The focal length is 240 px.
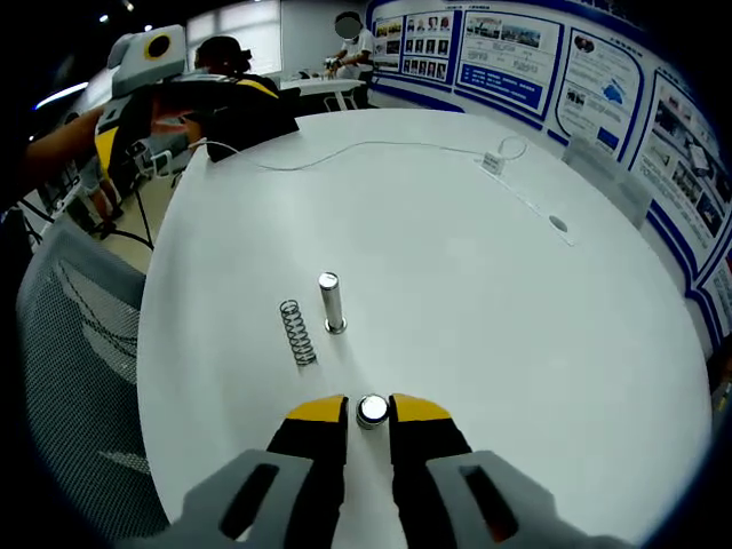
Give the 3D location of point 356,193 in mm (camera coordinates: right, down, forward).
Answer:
(-19, -117, 303)

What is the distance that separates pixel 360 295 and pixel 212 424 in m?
0.164

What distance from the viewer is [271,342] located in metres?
0.173

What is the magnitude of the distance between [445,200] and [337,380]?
10.40 inches

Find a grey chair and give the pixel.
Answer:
(69,343)

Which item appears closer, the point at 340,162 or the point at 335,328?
the point at 335,328

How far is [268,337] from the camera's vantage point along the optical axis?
175mm

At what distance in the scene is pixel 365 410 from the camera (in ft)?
0.334

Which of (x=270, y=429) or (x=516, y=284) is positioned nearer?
(x=270, y=429)

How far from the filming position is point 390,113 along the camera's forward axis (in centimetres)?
63.1

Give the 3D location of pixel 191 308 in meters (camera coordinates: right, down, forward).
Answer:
(-0.172, 0.025, 0.185)

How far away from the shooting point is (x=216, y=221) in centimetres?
26.5

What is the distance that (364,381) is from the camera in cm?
16.0

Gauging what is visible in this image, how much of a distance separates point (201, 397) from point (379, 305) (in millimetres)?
167

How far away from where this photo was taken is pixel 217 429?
0.410 feet

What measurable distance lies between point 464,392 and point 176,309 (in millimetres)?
270

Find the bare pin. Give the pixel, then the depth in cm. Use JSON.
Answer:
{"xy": [332, 302], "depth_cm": 15.1}

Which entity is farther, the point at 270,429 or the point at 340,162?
the point at 340,162

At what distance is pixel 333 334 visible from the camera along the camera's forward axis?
181 millimetres
